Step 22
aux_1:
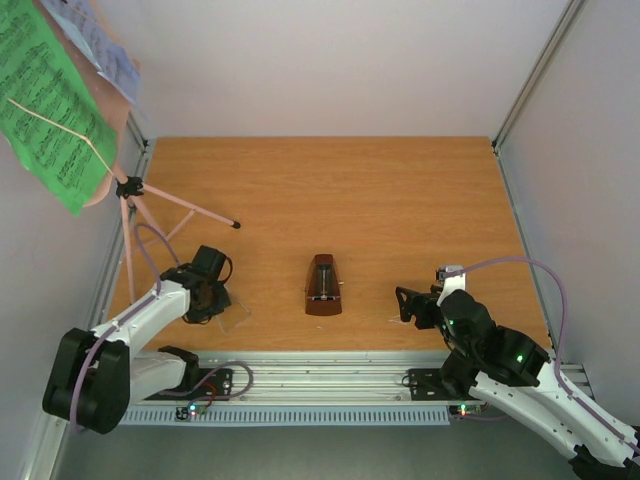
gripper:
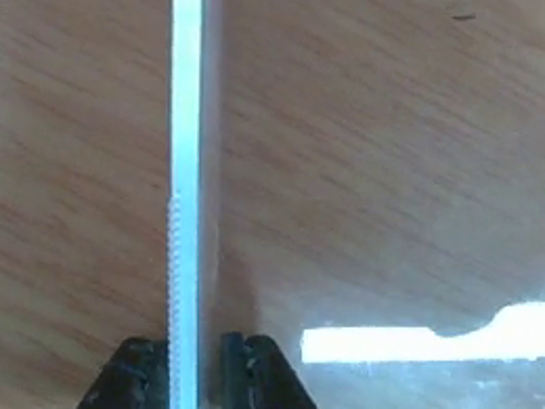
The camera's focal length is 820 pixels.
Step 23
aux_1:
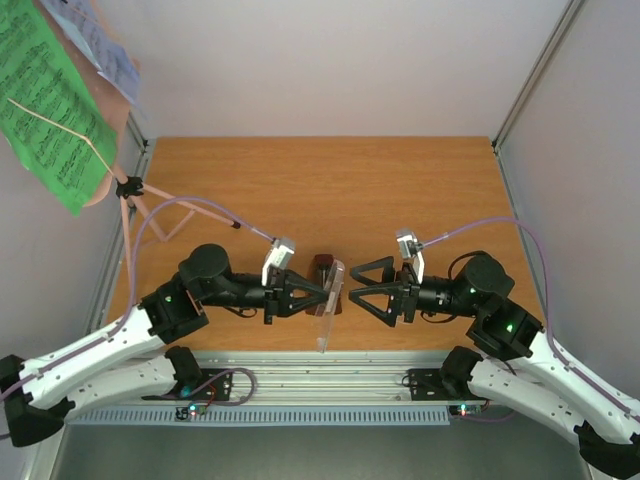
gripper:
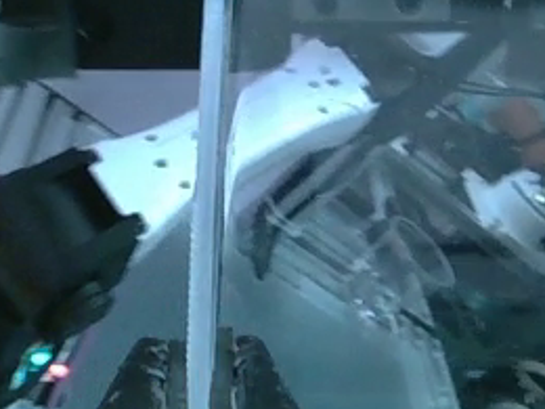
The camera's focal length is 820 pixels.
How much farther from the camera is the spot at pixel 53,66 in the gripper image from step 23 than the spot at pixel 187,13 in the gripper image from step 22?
7.8 centimetres
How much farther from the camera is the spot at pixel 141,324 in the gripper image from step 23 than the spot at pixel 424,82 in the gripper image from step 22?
56.0 centimetres
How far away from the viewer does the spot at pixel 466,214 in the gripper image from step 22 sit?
About 10.0 centimetres
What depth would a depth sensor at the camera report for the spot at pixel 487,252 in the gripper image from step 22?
About 10.2 centimetres
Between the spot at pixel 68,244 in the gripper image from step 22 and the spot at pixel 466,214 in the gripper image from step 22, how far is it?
About 4.7 centimetres
